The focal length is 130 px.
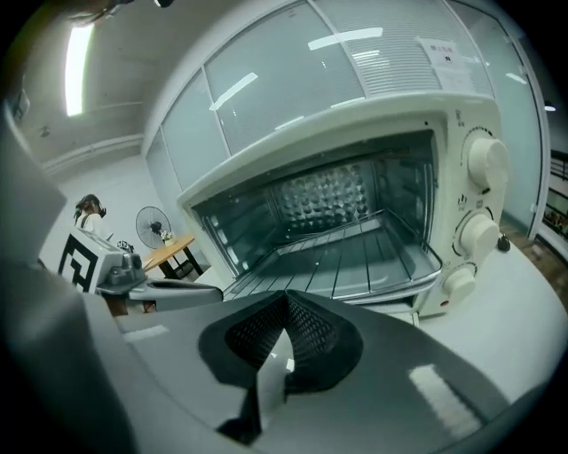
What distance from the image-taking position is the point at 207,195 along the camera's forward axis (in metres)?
0.169

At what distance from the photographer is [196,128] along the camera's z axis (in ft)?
3.321

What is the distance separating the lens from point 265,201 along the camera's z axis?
1.290 feet

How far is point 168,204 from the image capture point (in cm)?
190.2

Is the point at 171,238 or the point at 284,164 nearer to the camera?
the point at 284,164

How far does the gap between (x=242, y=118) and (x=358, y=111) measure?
1134 millimetres

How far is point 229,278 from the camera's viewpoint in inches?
10.06

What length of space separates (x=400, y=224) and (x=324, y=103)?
84.7 cm

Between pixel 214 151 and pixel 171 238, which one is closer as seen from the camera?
pixel 214 151

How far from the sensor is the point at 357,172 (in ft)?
0.937

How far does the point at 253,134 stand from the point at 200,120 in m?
0.688

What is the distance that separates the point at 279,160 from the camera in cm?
10.9

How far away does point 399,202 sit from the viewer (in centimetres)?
16.9

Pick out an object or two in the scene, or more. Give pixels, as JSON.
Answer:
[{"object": "baking tray", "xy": [417, 282]}]

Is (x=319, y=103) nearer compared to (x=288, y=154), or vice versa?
(x=288, y=154)

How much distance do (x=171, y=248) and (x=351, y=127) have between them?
1621mm

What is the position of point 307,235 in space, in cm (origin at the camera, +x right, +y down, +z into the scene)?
(6.5, 3.0, 41.1)

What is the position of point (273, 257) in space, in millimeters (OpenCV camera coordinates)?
(-35, 87, 356)
